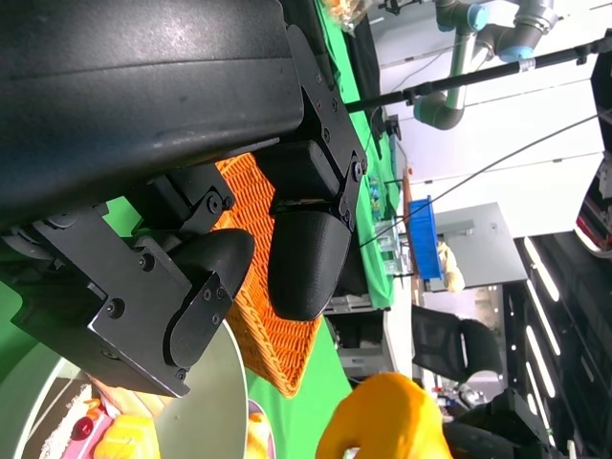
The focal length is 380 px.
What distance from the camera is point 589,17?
5.486 ft

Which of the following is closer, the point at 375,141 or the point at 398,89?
the point at 375,141

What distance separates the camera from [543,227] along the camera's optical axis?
233.7cm

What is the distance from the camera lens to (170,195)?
0.114 metres

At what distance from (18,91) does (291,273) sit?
8.2 cm

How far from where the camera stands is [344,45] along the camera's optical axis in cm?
99.4

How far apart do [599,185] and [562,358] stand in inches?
94.34

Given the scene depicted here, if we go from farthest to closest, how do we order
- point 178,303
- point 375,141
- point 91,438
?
point 375,141 > point 91,438 > point 178,303

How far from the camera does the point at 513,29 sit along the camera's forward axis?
1467mm

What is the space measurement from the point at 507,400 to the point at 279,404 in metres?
0.389

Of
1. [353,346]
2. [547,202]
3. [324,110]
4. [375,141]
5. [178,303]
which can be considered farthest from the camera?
[547,202]

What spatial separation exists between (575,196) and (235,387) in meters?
2.438

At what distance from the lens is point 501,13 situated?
1483mm

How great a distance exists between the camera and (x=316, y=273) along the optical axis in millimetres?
113

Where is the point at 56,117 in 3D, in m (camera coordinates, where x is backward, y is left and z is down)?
(-0.048, 0.033, -0.015)

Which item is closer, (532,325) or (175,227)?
(175,227)

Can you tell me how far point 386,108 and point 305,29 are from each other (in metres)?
1.271

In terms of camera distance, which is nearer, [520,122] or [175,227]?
[175,227]

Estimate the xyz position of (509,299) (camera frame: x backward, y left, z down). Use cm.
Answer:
(-518.2, -273.4, 96.1)

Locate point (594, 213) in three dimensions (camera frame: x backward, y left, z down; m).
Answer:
(-5.025, -3.822, -0.232)

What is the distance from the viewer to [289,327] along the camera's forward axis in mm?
553

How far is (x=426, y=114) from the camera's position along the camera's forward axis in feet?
5.031

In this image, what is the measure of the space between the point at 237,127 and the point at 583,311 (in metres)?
6.183
